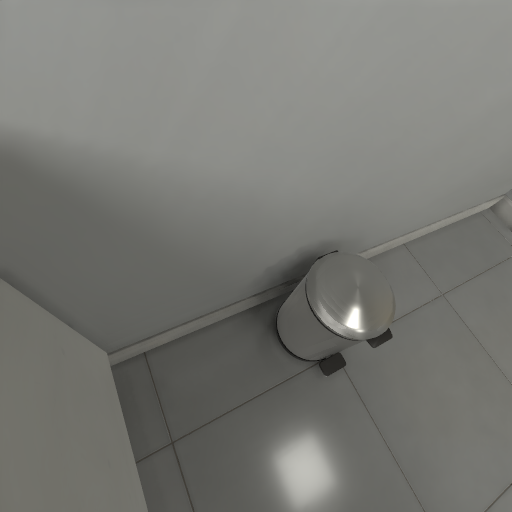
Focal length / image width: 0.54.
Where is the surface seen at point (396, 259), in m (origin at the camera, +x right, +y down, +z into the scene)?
(0.640, 0.016, 1.309)

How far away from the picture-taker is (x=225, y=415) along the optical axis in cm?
88.8

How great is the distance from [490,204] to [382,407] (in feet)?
4.144

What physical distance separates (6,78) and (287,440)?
101.3 centimetres

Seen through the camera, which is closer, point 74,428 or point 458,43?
point 458,43

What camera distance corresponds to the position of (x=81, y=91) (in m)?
0.229

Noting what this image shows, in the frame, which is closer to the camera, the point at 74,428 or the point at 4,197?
the point at 4,197

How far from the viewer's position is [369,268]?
786mm

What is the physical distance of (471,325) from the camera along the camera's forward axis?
3.980ft

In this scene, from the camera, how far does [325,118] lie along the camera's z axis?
38.6cm

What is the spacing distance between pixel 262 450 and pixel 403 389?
1.793 ft

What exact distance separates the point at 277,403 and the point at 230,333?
0.272 meters

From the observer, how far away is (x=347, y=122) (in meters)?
0.415

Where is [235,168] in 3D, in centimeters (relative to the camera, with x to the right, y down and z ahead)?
(-2.8, -11.9, 39.1)

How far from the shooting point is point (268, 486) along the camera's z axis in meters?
0.823

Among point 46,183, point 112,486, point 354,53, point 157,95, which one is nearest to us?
point 157,95

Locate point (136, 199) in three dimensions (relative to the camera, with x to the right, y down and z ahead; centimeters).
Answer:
(-14.9, -7.0, 35.7)

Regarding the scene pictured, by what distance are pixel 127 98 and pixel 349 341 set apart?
2.297 feet

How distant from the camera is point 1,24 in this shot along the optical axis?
0.178m

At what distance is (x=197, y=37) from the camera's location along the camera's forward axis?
0.234 m

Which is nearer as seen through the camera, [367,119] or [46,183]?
[46,183]

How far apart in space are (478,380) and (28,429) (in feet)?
4.537

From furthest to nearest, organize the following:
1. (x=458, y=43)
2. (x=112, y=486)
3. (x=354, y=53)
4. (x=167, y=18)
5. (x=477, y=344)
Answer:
(x=477, y=344)
(x=112, y=486)
(x=458, y=43)
(x=354, y=53)
(x=167, y=18)
